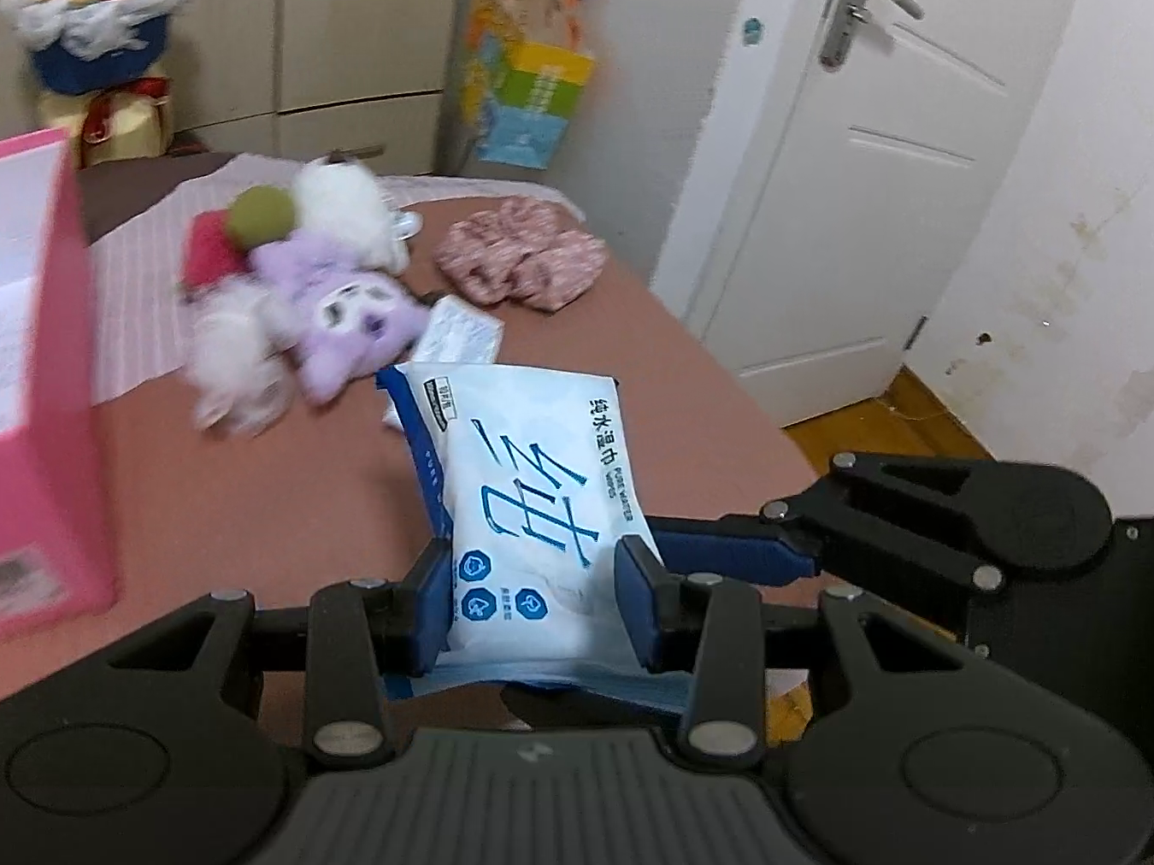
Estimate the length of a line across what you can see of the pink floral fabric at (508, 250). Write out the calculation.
True size ≈ 9.5 cm
Opposite edges: (464, 218), (574, 298)
Size in the image = √((574 - 464)² + (298 - 218)²) = 136 px
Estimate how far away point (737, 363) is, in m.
1.106
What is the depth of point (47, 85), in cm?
54.1
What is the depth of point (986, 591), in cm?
11.3
